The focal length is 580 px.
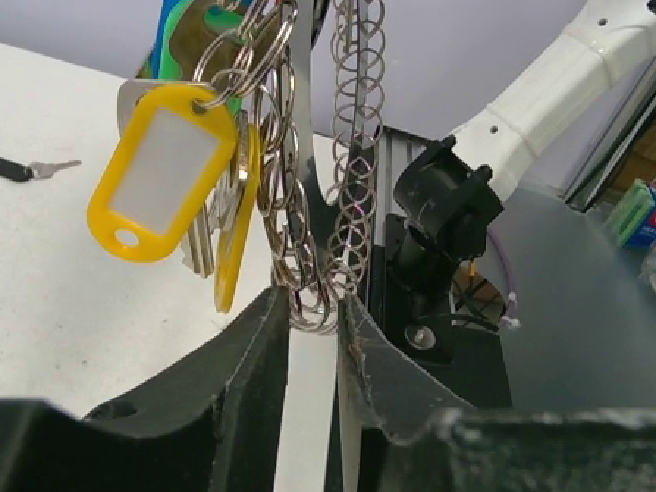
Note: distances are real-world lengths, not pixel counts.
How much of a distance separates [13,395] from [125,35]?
530 millimetres

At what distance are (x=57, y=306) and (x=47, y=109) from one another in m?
0.30

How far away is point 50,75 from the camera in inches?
27.79

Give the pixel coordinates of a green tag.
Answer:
[173,35]

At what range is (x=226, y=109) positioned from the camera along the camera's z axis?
136mm

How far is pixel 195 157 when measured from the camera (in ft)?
0.45

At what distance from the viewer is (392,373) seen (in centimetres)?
9.1

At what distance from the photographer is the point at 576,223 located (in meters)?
0.78

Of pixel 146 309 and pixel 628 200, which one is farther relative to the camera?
pixel 628 200

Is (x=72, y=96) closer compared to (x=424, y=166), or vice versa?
(x=424, y=166)

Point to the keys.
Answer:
[210,25]

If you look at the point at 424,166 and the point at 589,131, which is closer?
the point at 424,166

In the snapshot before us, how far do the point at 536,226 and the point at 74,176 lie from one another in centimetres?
55.7

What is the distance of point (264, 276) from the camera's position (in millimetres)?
547

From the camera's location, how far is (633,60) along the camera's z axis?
18.02 inches

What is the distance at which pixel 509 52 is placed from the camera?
2.387 ft

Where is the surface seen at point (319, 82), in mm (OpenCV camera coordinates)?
(-12, -220, 777)

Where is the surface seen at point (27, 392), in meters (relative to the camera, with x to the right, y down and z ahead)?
(-0.209, 0.102, 0.399)

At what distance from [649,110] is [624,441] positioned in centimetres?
81.7
